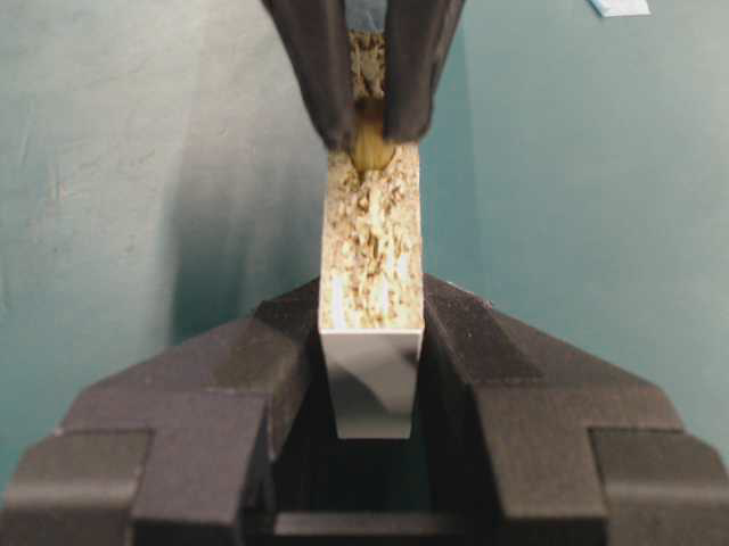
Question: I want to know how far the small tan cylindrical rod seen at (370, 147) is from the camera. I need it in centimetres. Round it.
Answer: 13

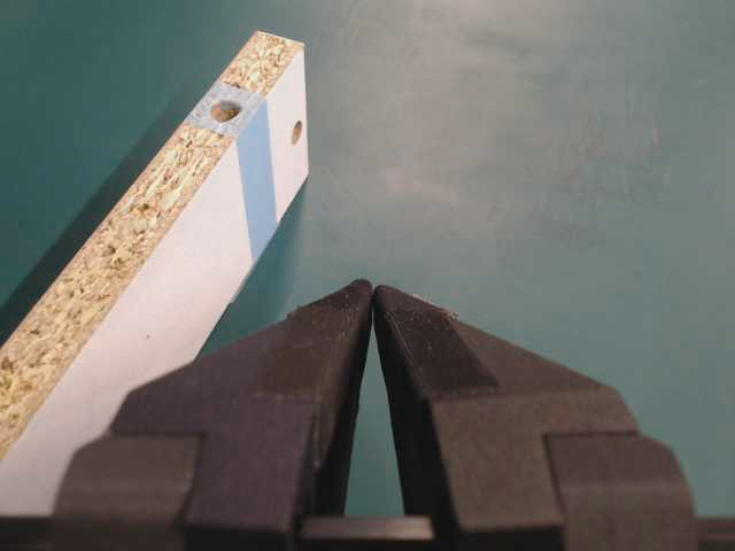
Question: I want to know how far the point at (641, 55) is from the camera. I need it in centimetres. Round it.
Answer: 29

